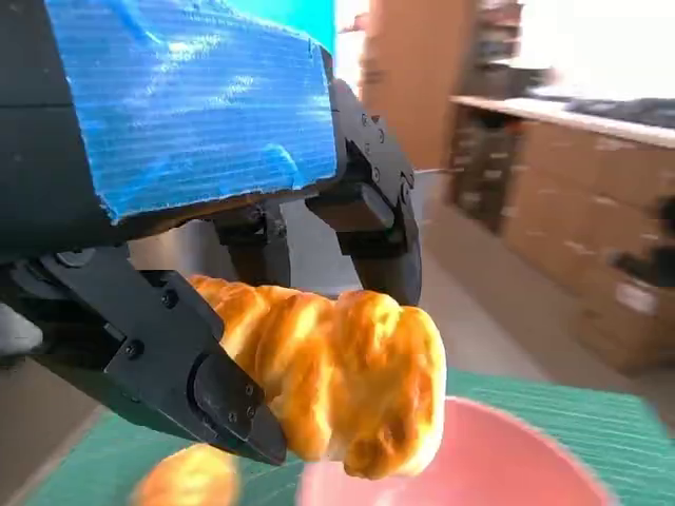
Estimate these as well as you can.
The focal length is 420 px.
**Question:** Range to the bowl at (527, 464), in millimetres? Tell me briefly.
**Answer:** The camera sees the bowl at (527, 464) at a depth of 315 millimetres.

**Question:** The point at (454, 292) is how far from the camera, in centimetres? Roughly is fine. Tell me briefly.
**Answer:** From the lens, the point at (454, 292) is about 227 centimetres away.

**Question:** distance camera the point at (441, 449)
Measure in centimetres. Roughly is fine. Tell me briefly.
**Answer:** The point at (441, 449) has a depth from the camera of 34 centimetres.

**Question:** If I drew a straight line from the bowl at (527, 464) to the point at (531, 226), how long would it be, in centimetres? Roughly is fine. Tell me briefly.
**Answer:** Going straight from the bowl at (527, 464) to the point at (531, 226) covers 256 centimetres.

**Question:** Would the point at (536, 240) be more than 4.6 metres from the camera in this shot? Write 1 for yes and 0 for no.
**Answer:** 0

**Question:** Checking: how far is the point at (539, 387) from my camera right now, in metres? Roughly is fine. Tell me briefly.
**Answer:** The z-distance from the camera to the point at (539, 387) is 0.50 metres.

